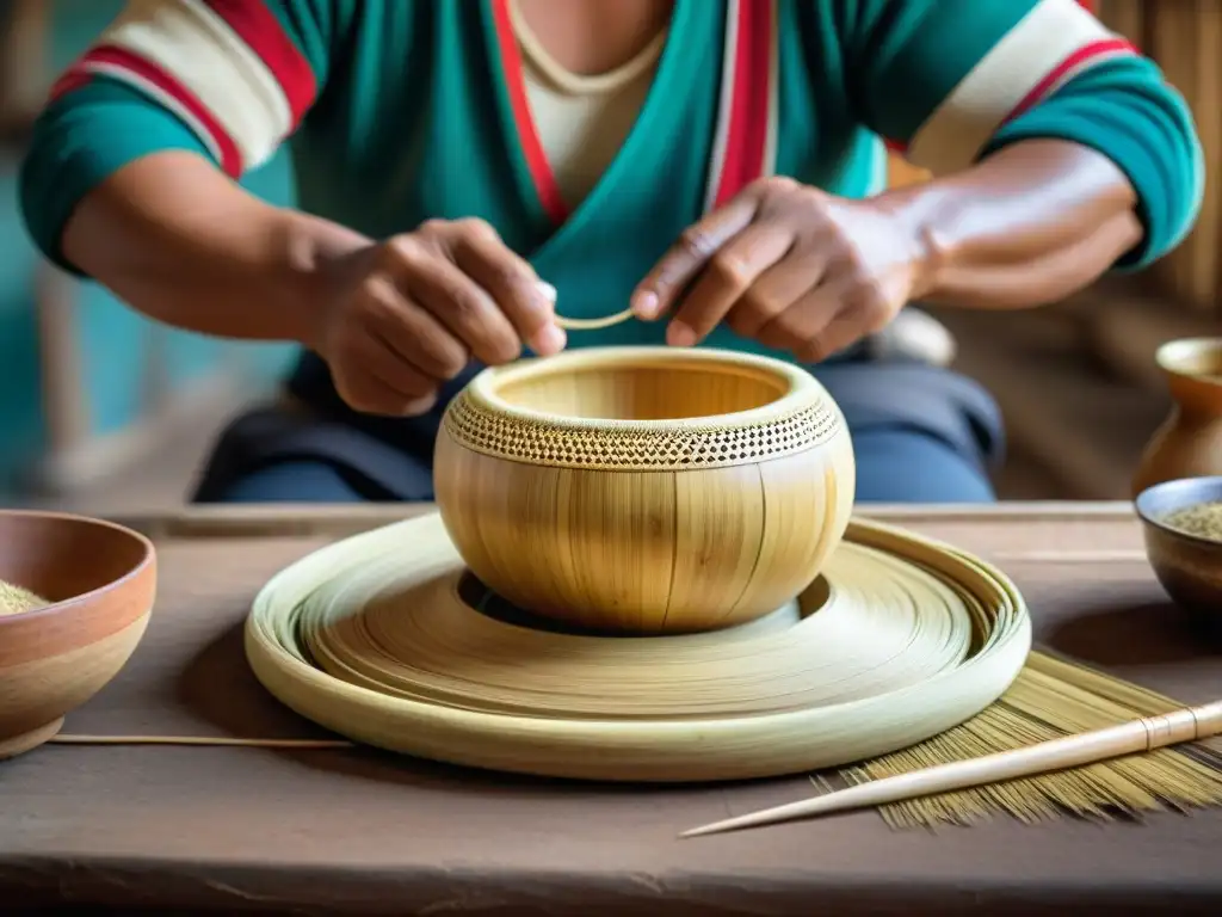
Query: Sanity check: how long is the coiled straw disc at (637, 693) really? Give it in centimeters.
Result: 34.8 cm
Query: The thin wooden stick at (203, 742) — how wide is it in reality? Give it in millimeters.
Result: 4 mm
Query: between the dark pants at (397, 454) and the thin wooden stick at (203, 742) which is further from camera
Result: The dark pants
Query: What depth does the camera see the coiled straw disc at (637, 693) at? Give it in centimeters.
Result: 94.1 cm
